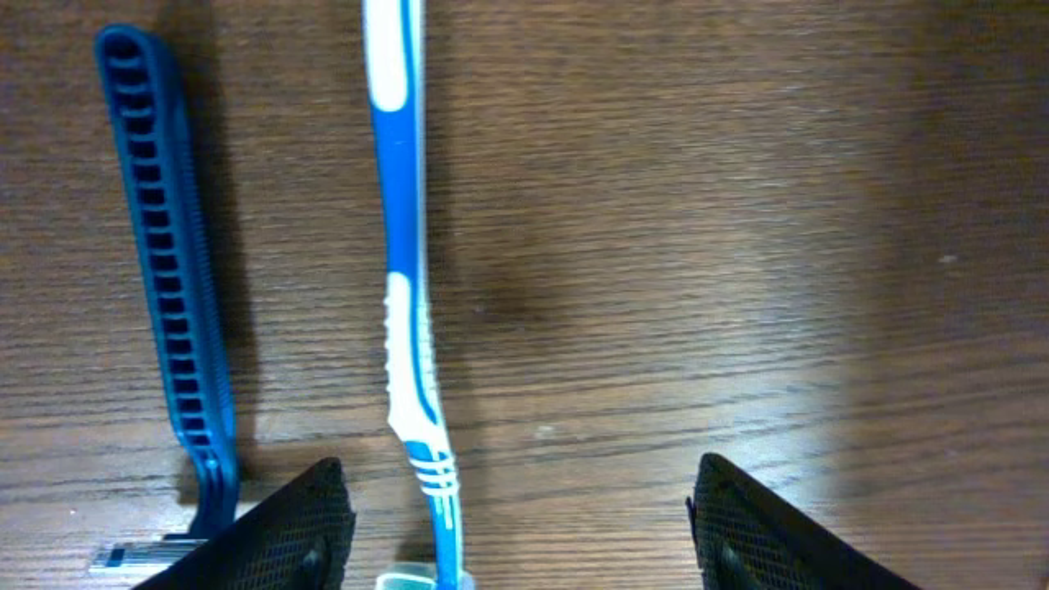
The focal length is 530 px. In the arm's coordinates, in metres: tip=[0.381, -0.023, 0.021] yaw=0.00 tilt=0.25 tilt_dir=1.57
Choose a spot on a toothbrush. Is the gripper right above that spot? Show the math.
Toothbrush: pixel (395, 63)
Spot straight below the gripper: (521, 412)
Gap right in the image: about -0.024 m
Gap up in the image: about 0.075 m
Image right, in the arm's axes = (cos(yaw), sin(yaw)) = (cos(0.00), sin(0.00)) = (1.000, 0.000)
Image up, in the arm's axes = (-sin(yaw), cos(yaw)) = (0.000, 1.000)
Move = gap right * image right + gap up * image up = -0.024 * (1.000, 0.000) + 0.075 * (0.000, 1.000) = (-0.024, 0.075) m
Goal = tip + move = (0.381, -0.023) + (-0.024, 0.075) = (0.357, 0.052) m
Length of the move = sqrt((-0.024)^2 + 0.075^2) = 0.079 m
Lined up (within 0.02 m)? 0.079 >= 0.02, so no
